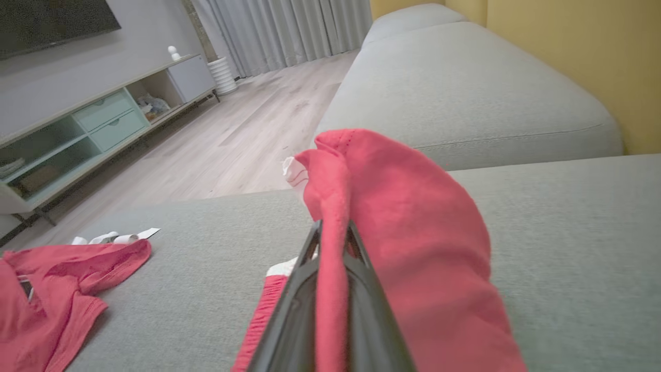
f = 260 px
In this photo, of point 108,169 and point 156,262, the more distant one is point 108,169.
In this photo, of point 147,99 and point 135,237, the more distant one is point 147,99.
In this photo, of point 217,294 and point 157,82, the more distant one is point 157,82.
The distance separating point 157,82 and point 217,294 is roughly 273.9 cm.
